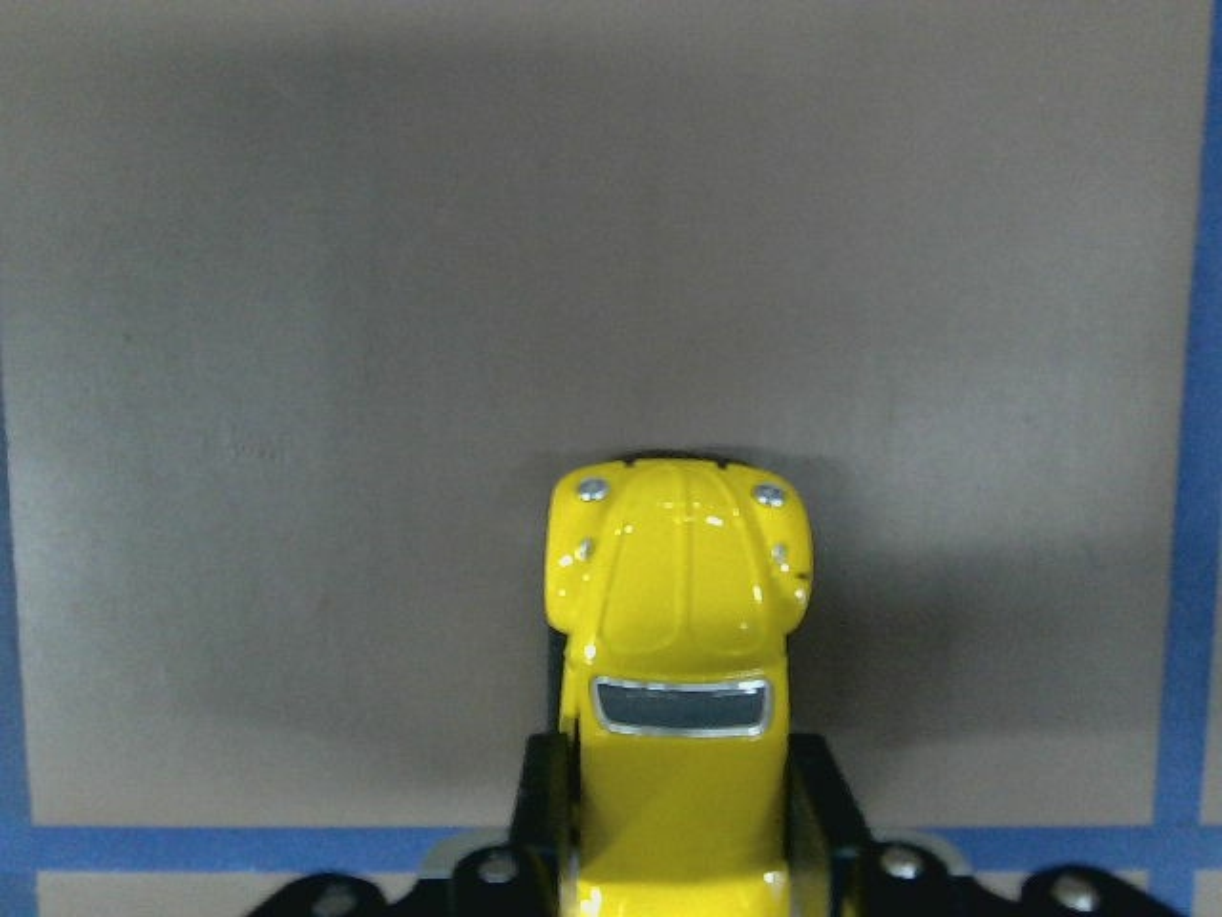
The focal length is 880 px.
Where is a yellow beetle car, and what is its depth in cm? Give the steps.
Location: (680, 558)
Opposite edges: (562, 686), (787, 686)
Size in the image = 787 − 562 = 225 px
Actual size ≈ 3.8 cm
Distance from the camera = focal length × actual size ÷ size in the image = 880 × 3.8 ÷ 225 = 14.9 cm
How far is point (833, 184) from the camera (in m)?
0.17
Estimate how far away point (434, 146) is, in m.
0.17
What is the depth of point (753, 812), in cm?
14.0
